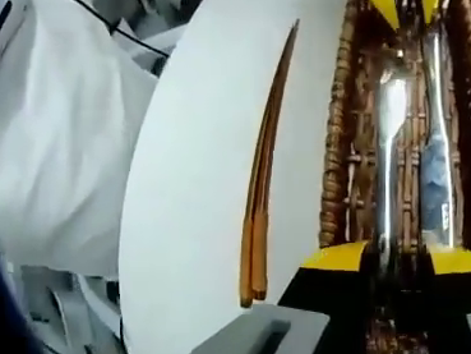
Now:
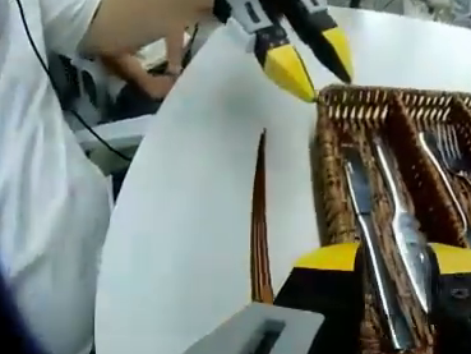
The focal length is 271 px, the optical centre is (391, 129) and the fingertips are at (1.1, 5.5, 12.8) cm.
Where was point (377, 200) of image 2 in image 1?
[411, 115]
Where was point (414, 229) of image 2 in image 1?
[447, 165]
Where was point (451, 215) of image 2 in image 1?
out of view
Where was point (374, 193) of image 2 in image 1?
[410, 106]
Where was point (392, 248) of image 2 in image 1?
[413, 183]
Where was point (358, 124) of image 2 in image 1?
[411, 13]
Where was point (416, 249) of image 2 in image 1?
[441, 196]
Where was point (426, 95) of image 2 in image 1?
out of view
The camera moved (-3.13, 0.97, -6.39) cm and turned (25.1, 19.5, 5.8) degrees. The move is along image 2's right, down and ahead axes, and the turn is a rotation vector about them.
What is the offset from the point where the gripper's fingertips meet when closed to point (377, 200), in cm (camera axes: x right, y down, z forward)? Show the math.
Same point in image 1: (411, 115)
Lens distortion: small
Without the rotation = (411, 115) rotated by (-25.1, -19.5, -5.8) degrees = (318, 245)
Parallax in x = 318 - 377 = -59 px
Pixels from centre = 318 - 391 = -73 px
Depth = (focal length · move right - pixels from centre · move ahead) / parallax = (271 · (-3.13) - (-73) · (-6.39)) / (-59) = (-848.23 - 466.47) / (-59) = -1314.7 / (-59) = 22.3 cm
Right of the camera ≈ -1.2 cm
Down from the camera ≈ 6.0 cm
From the fingertips = (right, down, depth) - fingertips = (-1.2, 6.0, 22.3) - (1.1, 5.5, 12.8) = (-2.3, 0.5, 9.5) cm
Is that point where the fingertips would close? no
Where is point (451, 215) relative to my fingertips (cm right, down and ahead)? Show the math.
Same point in image 1: out of view, so can't triangulate
Depth ≈ 18.7 cm
Right of the camera ≈ 4.3 cm
Down from the camera ≈ 6.3 cm
From the fingertips = (right, down, depth) - fingertips = (4.3, 6.3, 18.7) - (1.1, 5.5, 12.8) = (3.2, 0.8, 5.9) cm
Is that point where the fingertips would close? no
